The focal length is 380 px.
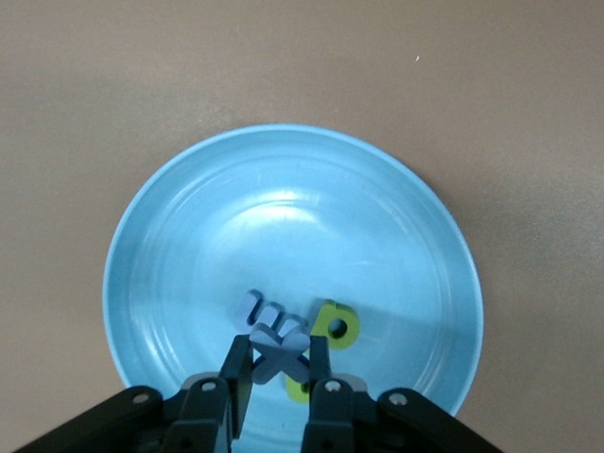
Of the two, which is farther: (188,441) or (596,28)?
(596,28)

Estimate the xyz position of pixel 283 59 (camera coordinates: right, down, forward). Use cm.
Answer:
(-1.0, -8.9, 20.2)

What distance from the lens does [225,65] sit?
0.677 ft

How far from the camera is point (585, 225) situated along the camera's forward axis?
0.632 feet

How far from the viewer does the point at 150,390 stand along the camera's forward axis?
4.42 inches

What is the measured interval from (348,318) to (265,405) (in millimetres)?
77

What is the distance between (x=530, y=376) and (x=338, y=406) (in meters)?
0.157

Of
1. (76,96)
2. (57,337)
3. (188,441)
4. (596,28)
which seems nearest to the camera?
(188,441)

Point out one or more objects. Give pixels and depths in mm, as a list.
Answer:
- blue letter [279,341]: 156 mm
- blue plate [183,243]: 213 mm

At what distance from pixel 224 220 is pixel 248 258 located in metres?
0.025

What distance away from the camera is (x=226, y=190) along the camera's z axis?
20.4 cm

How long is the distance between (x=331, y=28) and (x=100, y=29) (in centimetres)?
13.0

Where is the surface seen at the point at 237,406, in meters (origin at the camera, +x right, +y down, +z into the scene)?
(-0.022, 0.060, 0.127)

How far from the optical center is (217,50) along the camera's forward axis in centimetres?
20.6

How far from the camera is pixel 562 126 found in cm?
18.8

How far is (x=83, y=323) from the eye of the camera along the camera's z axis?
0.794ft

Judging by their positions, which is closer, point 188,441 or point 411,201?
point 188,441

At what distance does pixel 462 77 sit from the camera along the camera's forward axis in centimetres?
19.1
